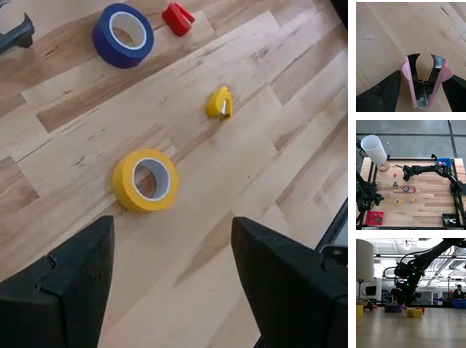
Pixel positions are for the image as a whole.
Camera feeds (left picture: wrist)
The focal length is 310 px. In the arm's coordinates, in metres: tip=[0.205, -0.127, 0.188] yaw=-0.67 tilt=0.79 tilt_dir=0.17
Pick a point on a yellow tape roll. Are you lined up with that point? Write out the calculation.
Yellow tape roll: at (146, 181)
Spot straight below the gripper: (30, 238)
Gap right in the picture ~ 0.111 m
Gap up in the picture ~ 0.061 m
Picture right, in the arm's axes = (cos(yaw), sin(yaw)) = (cos(-0.67), sin(-0.67)) = (0.784, -0.621)
Picture up, in the arm's axes = (-sin(yaw), cos(yaw)) = (0.621, 0.784)
Move = gap right * picture right + gap up * picture up = 0.111 * (0.784, -0.621) + 0.061 * (0.621, 0.784) = (0.125, -0.021) m
Target = tip + move = (0.205, -0.127) + (0.125, -0.021) = (0.330, -0.148) m
Length of the move = sqrt(0.125**2 + (-0.021)**2) = 0.127 m
Lined up (within 0.02 m)? 0.127 >= 0.02, so no
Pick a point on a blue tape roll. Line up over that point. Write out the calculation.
Blue tape roll: at (122, 35)
Spot straight below the gripper: (30, 238)
Gap right in the picture ~ 0.083 m
Gap up in the picture ~ 0.229 m
Picture right, in the arm's axes = (cos(yaw), sin(yaw)) = (cos(-0.67), sin(-0.67)) = (0.784, -0.621)
Picture up, in the arm's axes = (-sin(yaw), cos(yaw)) = (0.621, 0.784)
Move = gap right * picture right + gap up * picture up = 0.083 * (0.784, -0.621) + 0.229 * (0.621, 0.784) = (0.207, 0.128) m
Target = tip + move = (0.205, -0.127) + (0.207, 0.128) = (0.412, 0.001) m
Length of the move = sqrt(0.207**2 + 0.128**2) = 0.243 m
Lined up before the move (within 0.02 m)? 0.243 >= 0.02, so no
